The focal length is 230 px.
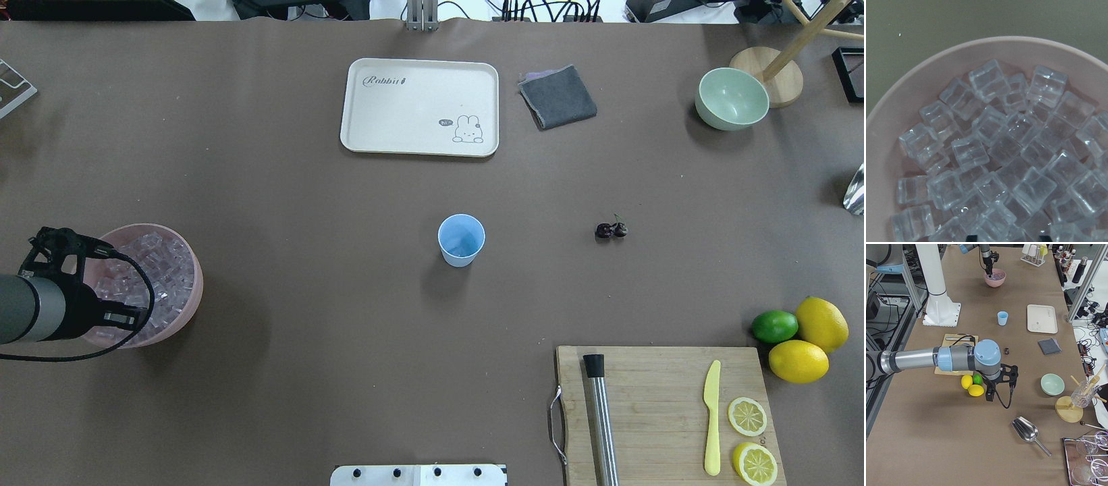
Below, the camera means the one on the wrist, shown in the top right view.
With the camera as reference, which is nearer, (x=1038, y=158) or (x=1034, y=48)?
(x=1034, y=48)

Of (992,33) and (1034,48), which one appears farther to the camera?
(992,33)

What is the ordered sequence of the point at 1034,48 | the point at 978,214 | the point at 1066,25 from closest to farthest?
1. the point at 1034,48
2. the point at 978,214
3. the point at 1066,25

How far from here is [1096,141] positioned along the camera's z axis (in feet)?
0.547

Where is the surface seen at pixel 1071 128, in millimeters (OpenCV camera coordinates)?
(63, 6, 174)

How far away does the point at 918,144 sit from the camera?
18.2 centimetres

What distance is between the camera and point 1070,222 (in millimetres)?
164

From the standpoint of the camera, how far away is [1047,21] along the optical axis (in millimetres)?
260

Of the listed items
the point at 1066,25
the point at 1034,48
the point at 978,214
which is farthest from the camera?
the point at 1066,25

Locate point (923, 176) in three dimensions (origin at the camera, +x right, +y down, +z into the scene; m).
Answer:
(-0.050, 0.044, 0.187)

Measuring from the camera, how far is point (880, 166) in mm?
171

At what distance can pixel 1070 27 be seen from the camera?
0.839 ft

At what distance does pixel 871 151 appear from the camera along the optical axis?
0.163m

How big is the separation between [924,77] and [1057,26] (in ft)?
0.551

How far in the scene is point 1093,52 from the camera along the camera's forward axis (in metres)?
0.248

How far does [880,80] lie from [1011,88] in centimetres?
16.0

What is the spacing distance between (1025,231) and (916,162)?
3.81 inches

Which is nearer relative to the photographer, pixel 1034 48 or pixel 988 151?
pixel 1034 48

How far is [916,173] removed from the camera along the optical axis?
18.9cm

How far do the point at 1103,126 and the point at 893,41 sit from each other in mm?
236

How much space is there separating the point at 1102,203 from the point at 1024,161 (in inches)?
2.39

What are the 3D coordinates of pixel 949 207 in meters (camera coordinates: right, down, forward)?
(-0.029, 0.066, 0.179)

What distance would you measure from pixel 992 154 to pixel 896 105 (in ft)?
0.264
